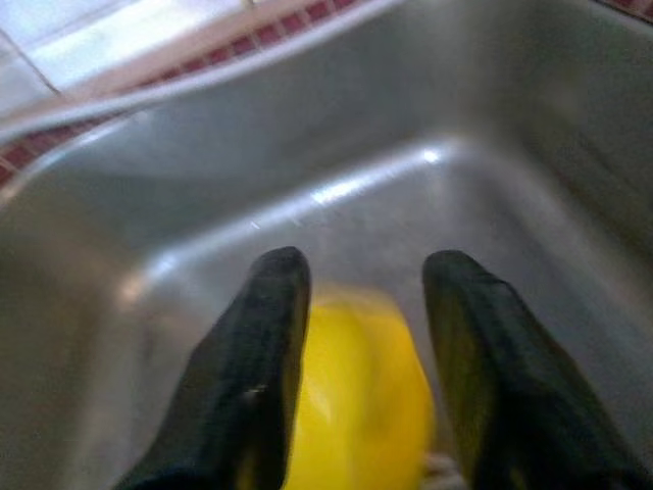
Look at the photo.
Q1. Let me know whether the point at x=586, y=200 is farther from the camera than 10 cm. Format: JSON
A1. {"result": true}

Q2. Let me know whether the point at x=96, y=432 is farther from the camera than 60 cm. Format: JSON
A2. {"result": false}

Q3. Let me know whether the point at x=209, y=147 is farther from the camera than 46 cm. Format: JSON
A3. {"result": false}

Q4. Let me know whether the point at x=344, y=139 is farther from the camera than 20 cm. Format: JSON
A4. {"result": true}

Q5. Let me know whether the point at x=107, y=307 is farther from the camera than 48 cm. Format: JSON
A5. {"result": false}

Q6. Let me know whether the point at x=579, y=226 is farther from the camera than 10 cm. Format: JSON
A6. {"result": true}

